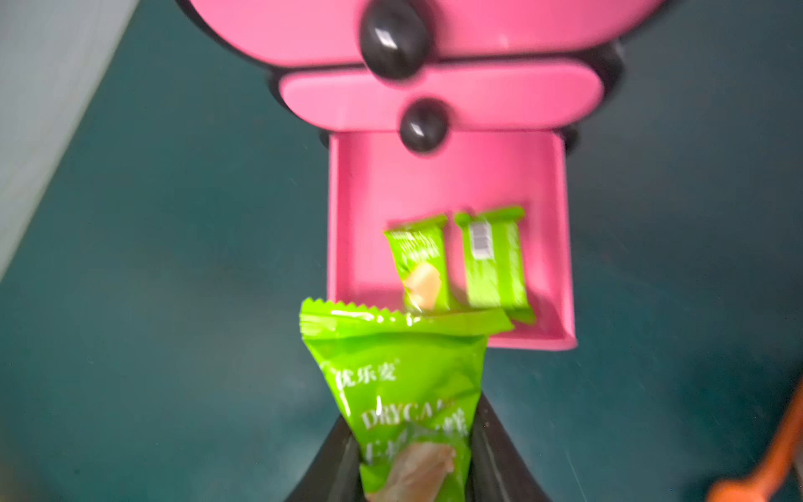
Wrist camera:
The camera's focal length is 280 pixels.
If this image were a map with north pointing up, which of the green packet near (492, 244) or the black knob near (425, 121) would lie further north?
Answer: the black knob
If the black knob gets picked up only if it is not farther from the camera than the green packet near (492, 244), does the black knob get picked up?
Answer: yes
